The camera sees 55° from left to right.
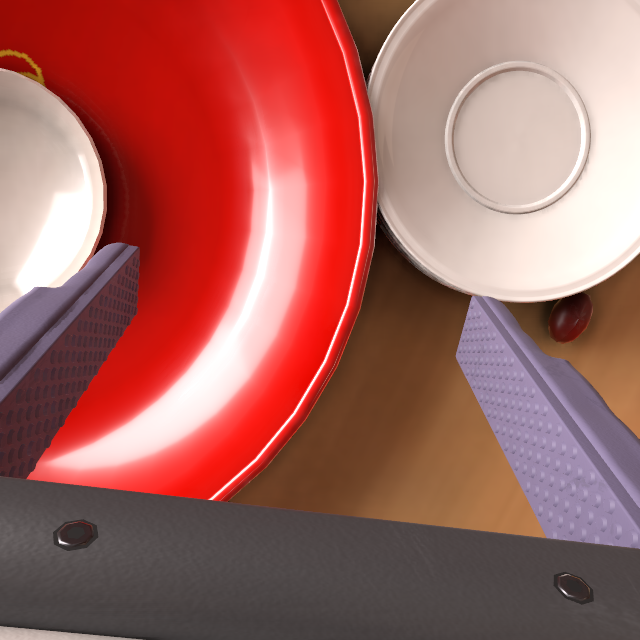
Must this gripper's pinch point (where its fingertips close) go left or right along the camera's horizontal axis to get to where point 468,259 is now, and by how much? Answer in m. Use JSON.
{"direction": "right", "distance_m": 0.073}

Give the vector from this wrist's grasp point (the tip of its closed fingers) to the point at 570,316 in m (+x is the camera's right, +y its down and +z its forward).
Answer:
(0.129, 0.004, 0.094)

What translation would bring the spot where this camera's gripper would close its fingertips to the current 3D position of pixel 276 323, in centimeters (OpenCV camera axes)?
(-1.5, 0.7, 7.3)

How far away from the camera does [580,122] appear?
28.4 cm

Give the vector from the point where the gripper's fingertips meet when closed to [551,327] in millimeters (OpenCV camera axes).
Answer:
(123, 9, 102)

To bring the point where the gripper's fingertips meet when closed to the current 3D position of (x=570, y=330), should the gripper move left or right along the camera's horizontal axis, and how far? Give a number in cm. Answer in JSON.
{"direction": "right", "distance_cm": 13.0}

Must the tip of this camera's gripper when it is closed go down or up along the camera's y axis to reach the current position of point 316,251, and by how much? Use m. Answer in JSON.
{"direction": "up", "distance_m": 0.025}

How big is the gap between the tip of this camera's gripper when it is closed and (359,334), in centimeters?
10.8

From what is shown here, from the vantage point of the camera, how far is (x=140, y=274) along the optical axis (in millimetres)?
299

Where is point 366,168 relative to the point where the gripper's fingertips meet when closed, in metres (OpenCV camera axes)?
(0.025, -0.060, 0.055)

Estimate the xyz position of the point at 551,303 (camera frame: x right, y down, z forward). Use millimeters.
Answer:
(120, -9, 318)

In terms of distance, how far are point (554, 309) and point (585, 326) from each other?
0.055ft

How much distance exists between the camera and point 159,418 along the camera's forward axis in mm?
298

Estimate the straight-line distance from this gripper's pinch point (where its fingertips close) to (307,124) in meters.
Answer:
0.100

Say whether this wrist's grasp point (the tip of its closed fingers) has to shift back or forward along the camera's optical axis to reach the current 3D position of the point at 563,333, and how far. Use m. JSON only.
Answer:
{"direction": "forward", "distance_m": 0.097}

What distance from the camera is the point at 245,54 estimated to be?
27.9cm

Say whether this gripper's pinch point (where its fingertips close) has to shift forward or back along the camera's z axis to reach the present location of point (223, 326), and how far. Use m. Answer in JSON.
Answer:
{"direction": "forward", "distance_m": 0.091}

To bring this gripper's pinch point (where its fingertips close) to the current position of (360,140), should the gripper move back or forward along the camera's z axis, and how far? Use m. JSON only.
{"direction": "forward", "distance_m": 0.054}

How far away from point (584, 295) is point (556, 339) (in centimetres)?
2.6
